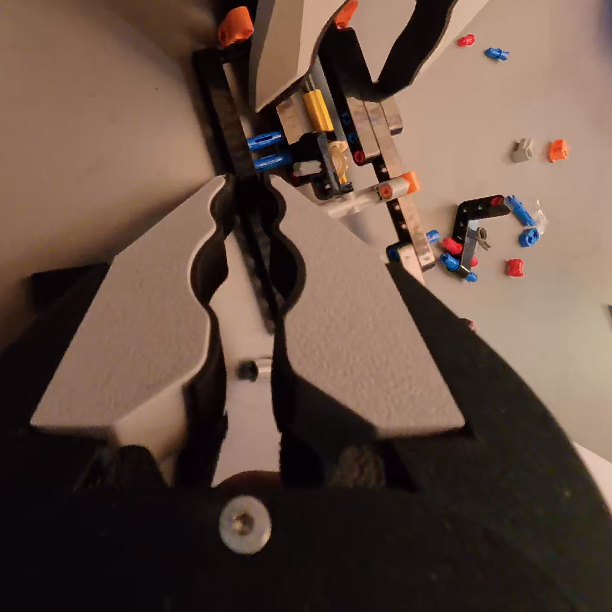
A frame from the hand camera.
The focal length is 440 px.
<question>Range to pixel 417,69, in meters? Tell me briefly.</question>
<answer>Pixel 417,69 is at a depth of 0.157 meters.</answer>
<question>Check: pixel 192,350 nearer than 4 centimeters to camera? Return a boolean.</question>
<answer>False</answer>
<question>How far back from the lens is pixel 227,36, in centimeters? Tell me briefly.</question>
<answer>Measured from the camera, pixel 227,36 is 13.7 centimeters away.</answer>
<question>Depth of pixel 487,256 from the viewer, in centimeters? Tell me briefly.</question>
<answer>The range from the camera to pixel 487,256 is 24.8 centimeters.</answer>
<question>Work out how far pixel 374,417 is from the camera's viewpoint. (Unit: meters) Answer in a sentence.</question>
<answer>From the viewpoint of this photo, pixel 374,417 is 0.071 meters away.</answer>
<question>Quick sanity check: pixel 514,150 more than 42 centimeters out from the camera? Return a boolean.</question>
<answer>False</answer>
